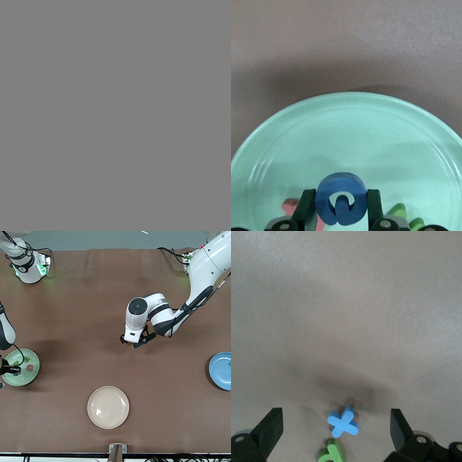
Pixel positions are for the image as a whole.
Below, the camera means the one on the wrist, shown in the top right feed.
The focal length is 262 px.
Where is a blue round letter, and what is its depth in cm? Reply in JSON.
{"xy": [340, 199], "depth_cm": 14.8}
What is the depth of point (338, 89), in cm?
19.9
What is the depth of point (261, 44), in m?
0.194
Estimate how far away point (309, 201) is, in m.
0.143
